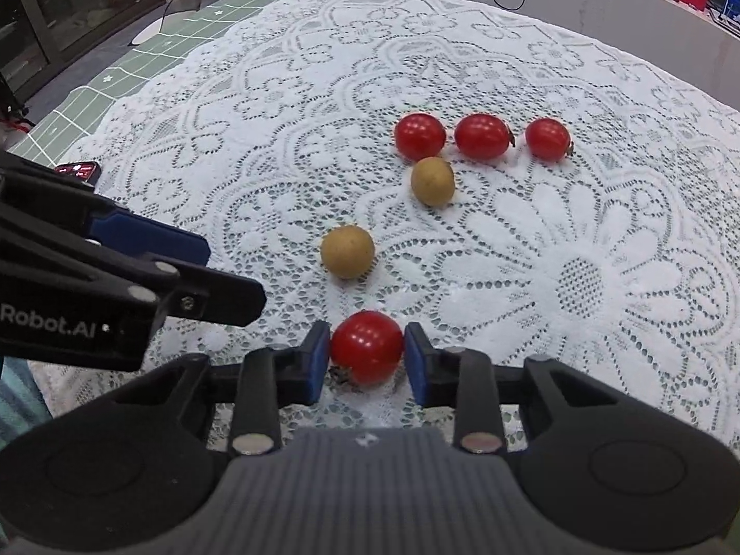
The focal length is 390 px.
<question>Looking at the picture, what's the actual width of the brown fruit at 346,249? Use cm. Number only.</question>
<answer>2.6</answer>
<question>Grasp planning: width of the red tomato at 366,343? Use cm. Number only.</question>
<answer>2.7</answer>
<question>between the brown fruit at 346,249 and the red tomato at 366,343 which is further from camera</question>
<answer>brown fruit</answer>
